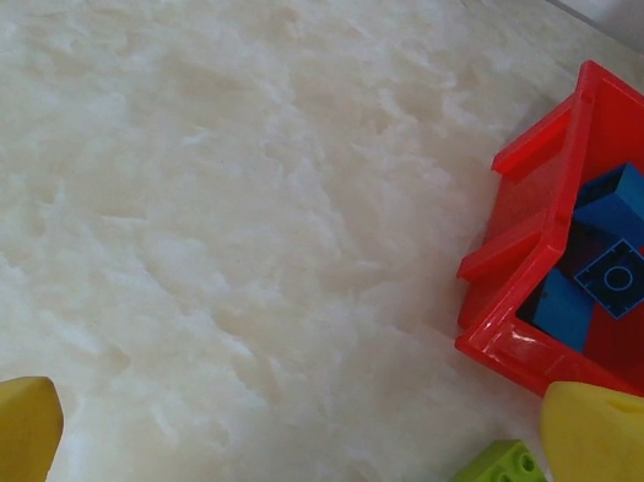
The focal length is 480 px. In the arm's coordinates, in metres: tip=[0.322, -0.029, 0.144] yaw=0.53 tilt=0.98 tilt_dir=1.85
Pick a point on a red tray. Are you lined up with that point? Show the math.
Red tray: at (605, 126)
Spot straight below the gripper: (191, 442)
Gap right in the picture: about 0.220 m
Gap up in the picture: about 0.178 m
Picture right, in the arm's axes = (cos(yaw), sin(yaw)) = (cos(0.53), sin(0.53)) = (0.863, 0.506)
Picture up, in the arm's axes = (-sin(yaw), cos(yaw)) = (-0.506, 0.863)
Move = gap right * picture right + gap up * picture up = 0.220 * (0.863, 0.506) + 0.178 * (-0.506, 0.863) = (0.100, 0.265) m
New position = tip + move = (0.322, -0.029) + (0.100, 0.265) = (0.422, 0.236) m
Length of the move = sqrt(0.100^2 + 0.265^2) = 0.283 m
Lined up (within 0.02 m)? 0.283 >= 0.02, so no
